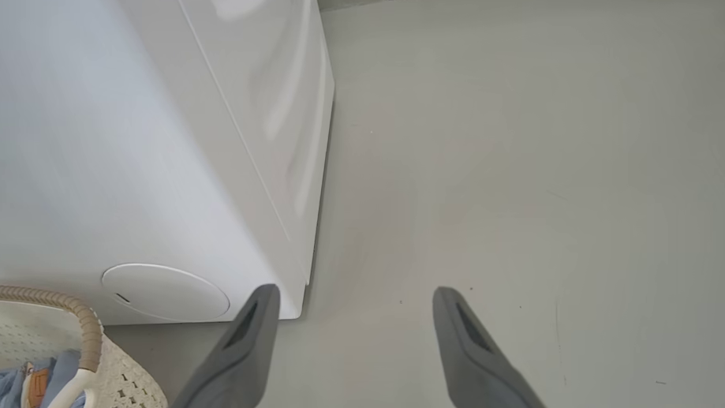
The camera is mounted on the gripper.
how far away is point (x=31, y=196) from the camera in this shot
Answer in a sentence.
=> I'd say 0.232 m.
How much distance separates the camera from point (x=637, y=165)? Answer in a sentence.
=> It's about 0.440 m away.
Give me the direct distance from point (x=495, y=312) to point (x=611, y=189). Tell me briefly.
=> approx 0.194 m
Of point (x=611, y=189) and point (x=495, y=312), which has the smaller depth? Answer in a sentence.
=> The closer one is point (x=495, y=312).
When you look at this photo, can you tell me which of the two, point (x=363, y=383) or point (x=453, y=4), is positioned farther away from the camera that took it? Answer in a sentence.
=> It would be point (x=453, y=4).
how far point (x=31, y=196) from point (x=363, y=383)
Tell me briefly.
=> About 0.276 m apart.
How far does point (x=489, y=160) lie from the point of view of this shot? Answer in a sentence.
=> It's 0.481 m away.
